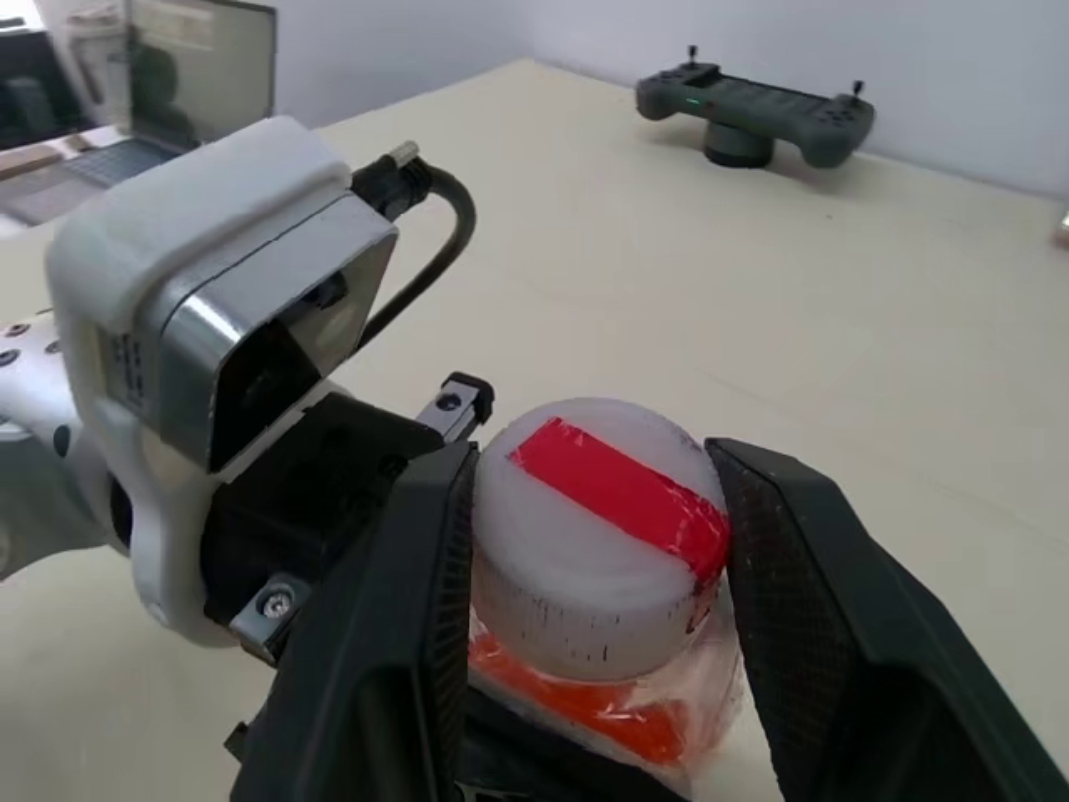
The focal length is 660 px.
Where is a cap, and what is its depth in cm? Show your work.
Pixel: (588, 530)
Endpoints: (600, 400), (600, 680)
Size in the image = 680 - 400 = 280 px
Actual size ~ 4.1 cm
Distance from the camera = focal length * actual size / size in the image = 660 * 4.1 / 280 = 9.7 cm
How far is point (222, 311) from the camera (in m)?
0.092
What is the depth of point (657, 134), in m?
0.658
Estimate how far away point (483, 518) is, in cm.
9.3
